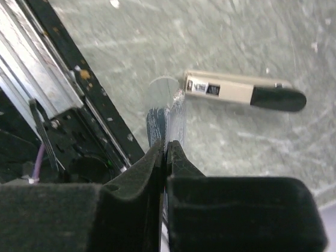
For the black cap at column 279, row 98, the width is 2.7 centimetres.
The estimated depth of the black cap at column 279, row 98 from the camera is 27.6 centimetres.
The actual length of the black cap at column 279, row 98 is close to 6.3 centimetres.
